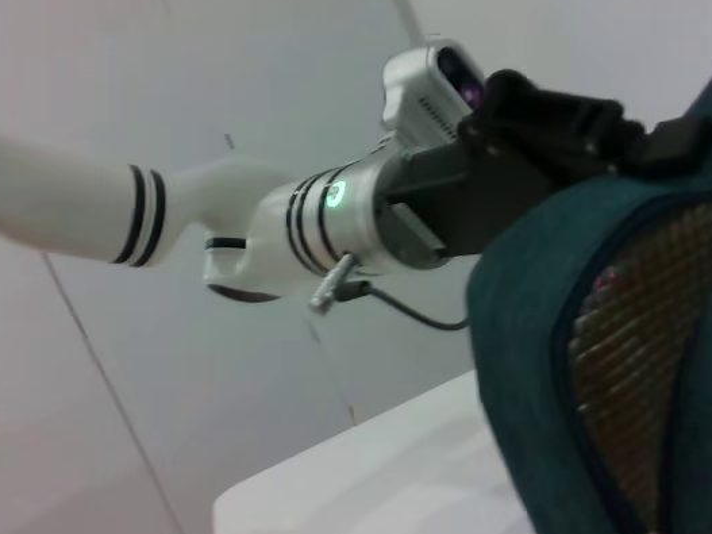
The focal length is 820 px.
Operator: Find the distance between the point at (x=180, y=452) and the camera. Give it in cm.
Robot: 142.6 cm
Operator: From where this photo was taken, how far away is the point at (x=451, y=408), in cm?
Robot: 69.9 cm
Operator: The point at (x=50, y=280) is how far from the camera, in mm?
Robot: 1366 mm
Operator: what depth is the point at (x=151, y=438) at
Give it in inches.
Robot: 55.8 in
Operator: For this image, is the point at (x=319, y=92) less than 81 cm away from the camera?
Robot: no
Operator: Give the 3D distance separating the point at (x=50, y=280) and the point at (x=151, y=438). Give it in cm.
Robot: 31.8 cm
